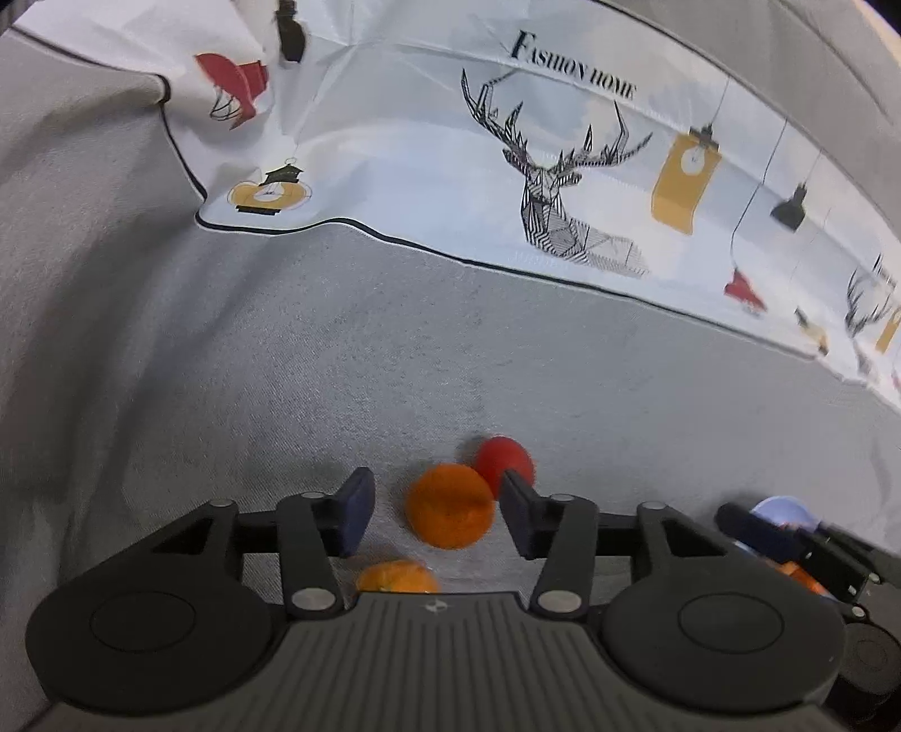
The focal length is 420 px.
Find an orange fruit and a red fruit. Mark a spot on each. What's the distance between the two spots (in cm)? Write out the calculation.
Orange fruit: at (449, 507), depth ≈ 16.9 cm
Red fruit: at (499, 453), depth ≈ 19.6 cm
Offset in the image plane ≈ 3.0 cm
Depth offset = 19.6 − 16.9 = 2.7 cm
Total distance = √(offset in the image plane² + depth offset²) = √(3.0² + 2.7²) = 4.0 cm
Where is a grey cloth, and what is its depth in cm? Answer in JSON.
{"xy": [176, 364], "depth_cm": 19.5}
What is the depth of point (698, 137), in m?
0.312
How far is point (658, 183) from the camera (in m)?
0.356
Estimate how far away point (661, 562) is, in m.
0.066
